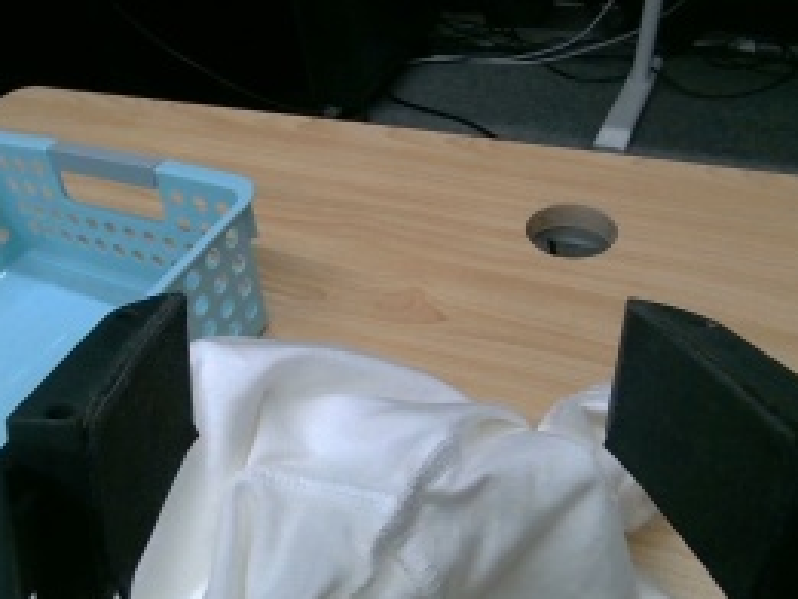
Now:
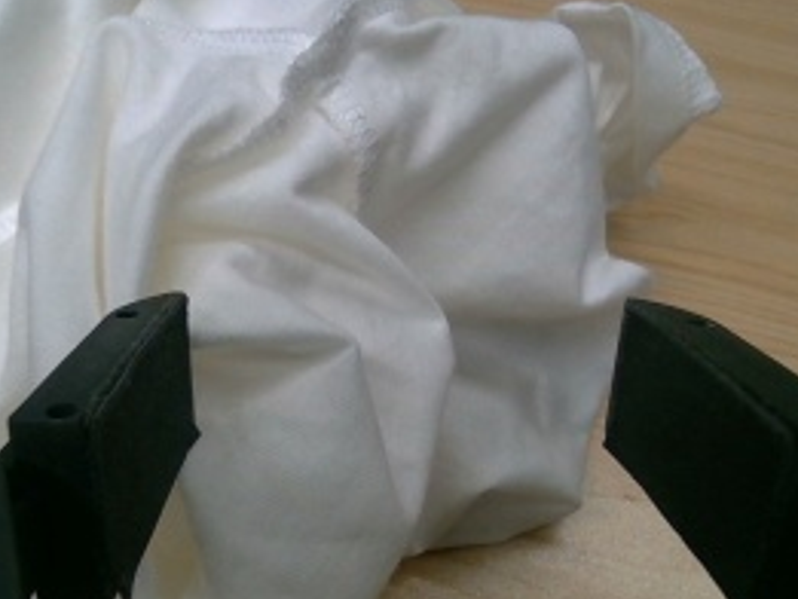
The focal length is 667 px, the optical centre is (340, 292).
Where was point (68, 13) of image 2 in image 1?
[209, 459]
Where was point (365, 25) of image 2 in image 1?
[428, 489]
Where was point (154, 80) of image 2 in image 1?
[275, 531]
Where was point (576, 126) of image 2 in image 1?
[601, 529]
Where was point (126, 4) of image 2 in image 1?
[249, 438]
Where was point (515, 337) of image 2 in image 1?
out of view
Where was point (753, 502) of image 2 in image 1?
on the gripper
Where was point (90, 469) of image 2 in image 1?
on the gripper
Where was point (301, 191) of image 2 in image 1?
out of view
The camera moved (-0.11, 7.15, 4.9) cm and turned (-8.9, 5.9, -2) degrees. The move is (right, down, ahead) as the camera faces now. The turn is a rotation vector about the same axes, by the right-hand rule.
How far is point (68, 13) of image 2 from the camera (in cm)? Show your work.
Match in image 1: (209, 459)
Lens distortion: small
With the camera's turn undone = (209, 459) rotated by (8.9, -5.9, 2) degrees = (136, 349)
Shift in y = 349 - 13 = 336 px
Pixels from centre = 349 - 292 = 57 px
Depth = (focal length * move down - pixels from centre * move ahead) / shift = (667 * 7.15 - 57 * 4.9) / 336 = (4769.05 - 279.3) / 336 = 4489.75 / 336 = 13.4 cm
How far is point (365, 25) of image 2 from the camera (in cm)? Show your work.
Match in image 1: (428, 489)
Lens distortion: small
With the camera's turn undone = (428, 489) rotated by (8.9, -5.9, 2) degrees = (352, 381)
Shift in y = 381 - 25 = 356 px
Pixels from centre = 381 - 292 = 89 px
Depth = (focal length * move down - pixels from centre * move ahead) / shift = (667 * 7.15 - 89 * 4.9) / 356 = (4769.05 - 436.1) / 356 = 4332.95 / 356 = 12.2 cm
